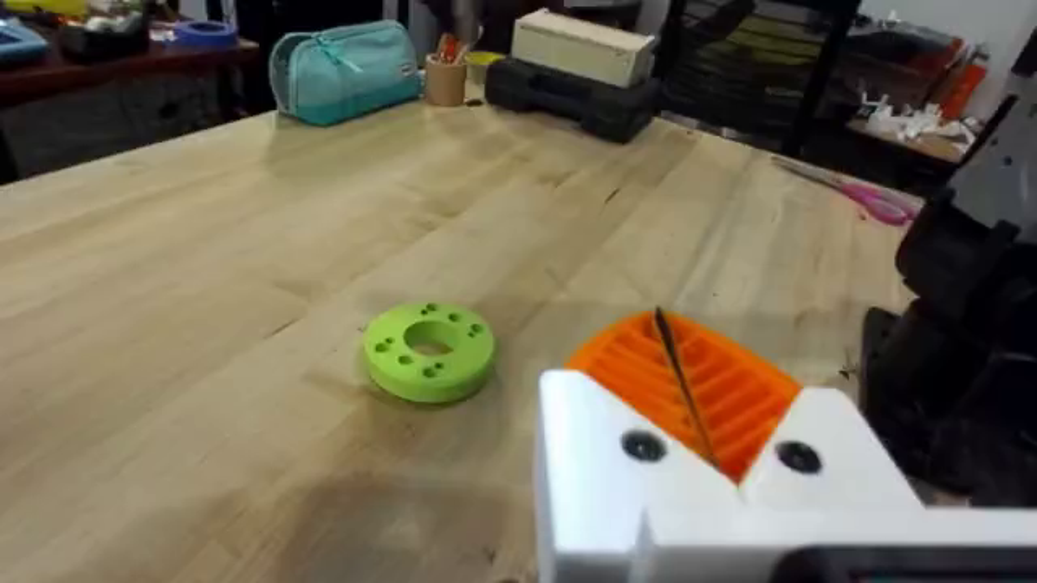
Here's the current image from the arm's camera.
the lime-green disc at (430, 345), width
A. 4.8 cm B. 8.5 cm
B.

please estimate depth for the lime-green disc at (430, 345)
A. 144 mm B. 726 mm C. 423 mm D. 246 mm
C.

